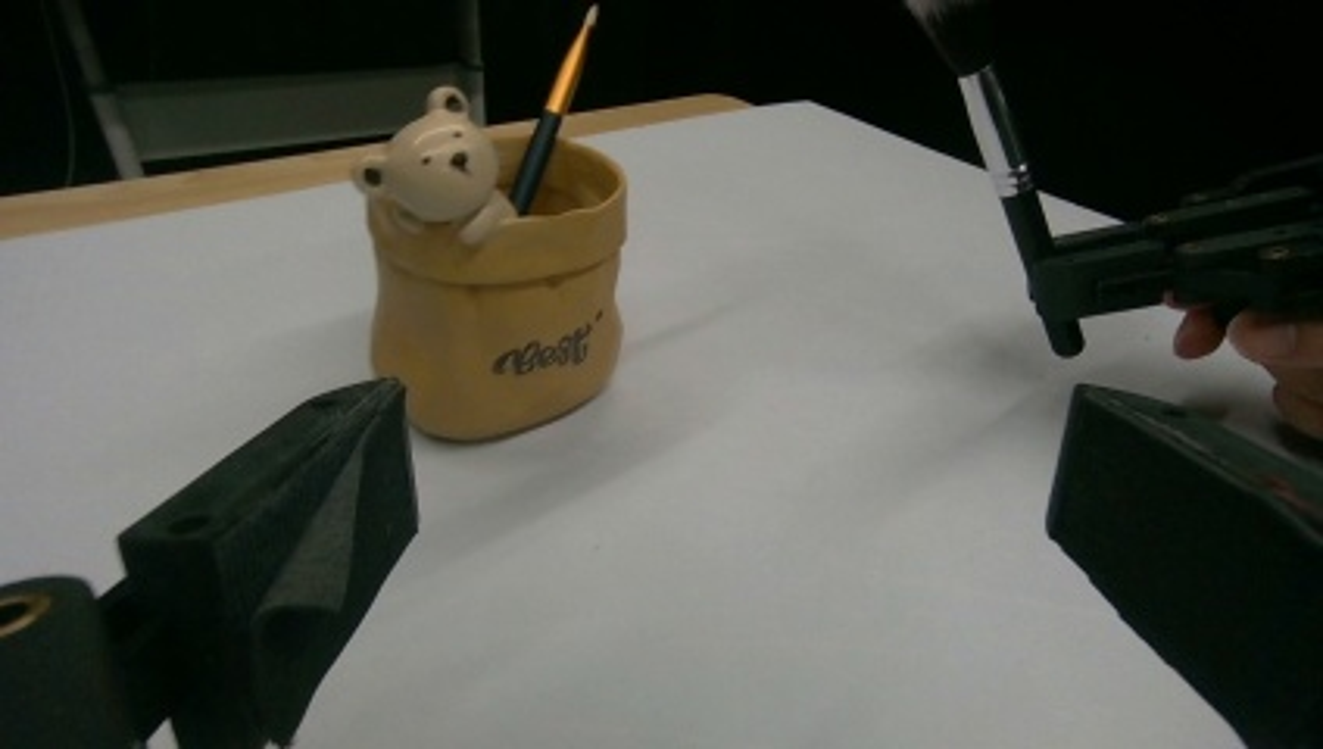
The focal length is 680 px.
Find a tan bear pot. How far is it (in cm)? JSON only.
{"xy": [497, 313], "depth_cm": 19.4}
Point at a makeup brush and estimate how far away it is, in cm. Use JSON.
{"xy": [971, 51], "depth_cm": 22.1}
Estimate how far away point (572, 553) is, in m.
0.192
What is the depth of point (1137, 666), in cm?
18.4
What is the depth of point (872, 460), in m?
0.238
